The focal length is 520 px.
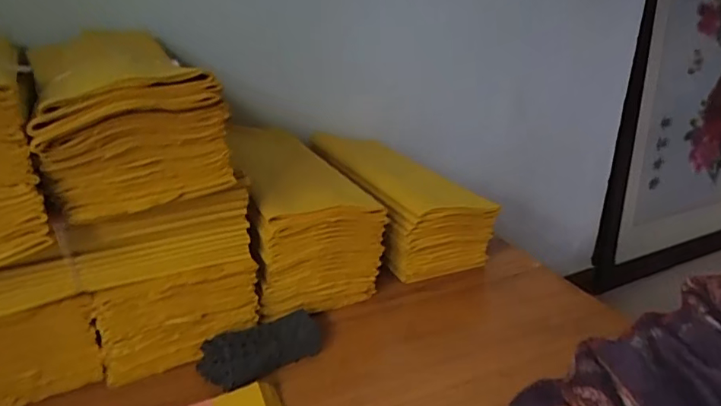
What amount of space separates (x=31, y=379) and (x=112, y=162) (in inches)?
8.05

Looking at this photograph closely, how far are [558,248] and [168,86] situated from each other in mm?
1160

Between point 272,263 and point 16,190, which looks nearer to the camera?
point 16,190

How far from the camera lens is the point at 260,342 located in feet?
1.607

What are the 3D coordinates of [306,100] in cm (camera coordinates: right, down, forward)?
(-6.5, -12.3, 62.8)

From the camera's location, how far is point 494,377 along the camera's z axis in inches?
19.07

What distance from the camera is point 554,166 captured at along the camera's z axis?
117.4 centimetres

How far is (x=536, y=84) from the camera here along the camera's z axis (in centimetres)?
94.8

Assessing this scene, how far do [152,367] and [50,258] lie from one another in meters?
0.139

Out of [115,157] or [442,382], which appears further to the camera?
[442,382]

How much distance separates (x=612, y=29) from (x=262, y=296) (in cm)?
95.2

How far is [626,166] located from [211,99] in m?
1.247

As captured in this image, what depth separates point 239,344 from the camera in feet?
1.570

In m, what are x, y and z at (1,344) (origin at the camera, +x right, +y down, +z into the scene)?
(-0.289, 0.114, 0.420)

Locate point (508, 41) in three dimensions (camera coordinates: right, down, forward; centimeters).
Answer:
(21.1, -23.1, 74.4)

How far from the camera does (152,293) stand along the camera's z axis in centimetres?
46.6

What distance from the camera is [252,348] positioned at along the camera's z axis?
0.477 m

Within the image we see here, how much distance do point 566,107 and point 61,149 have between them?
3.196ft

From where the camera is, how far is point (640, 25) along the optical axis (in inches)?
45.74

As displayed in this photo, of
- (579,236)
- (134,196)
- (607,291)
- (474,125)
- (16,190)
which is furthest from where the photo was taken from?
(607,291)

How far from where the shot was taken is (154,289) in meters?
0.466

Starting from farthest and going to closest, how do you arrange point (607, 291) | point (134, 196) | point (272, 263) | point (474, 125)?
point (607, 291) > point (474, 125) > point (272, 263) > point (134, 196)

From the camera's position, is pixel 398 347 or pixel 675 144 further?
pixel 675 144
